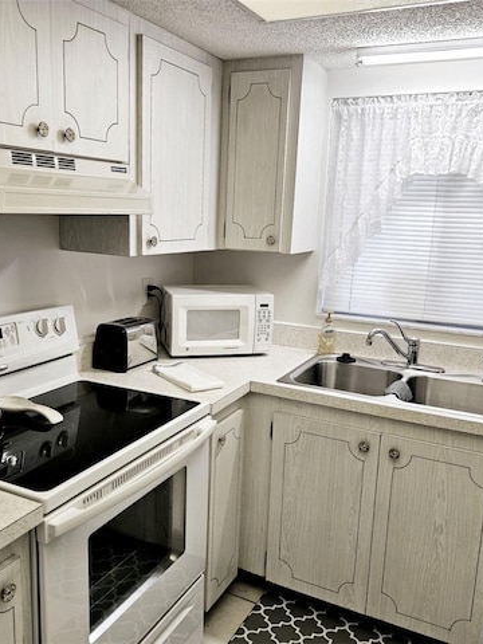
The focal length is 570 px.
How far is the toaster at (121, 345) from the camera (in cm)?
219.3
